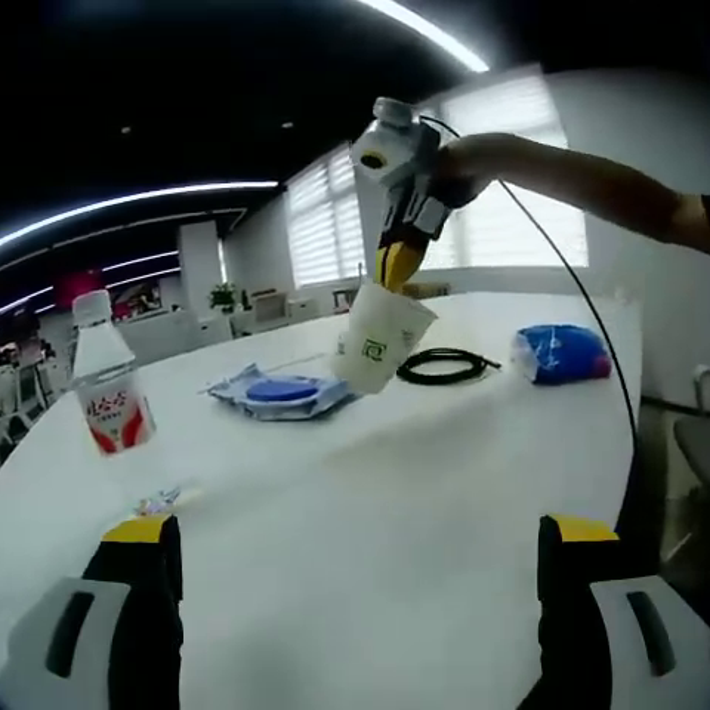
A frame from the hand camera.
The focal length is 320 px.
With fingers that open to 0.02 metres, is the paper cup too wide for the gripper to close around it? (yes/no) yes
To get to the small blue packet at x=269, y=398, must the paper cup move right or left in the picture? left
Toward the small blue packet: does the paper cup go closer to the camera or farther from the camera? farther
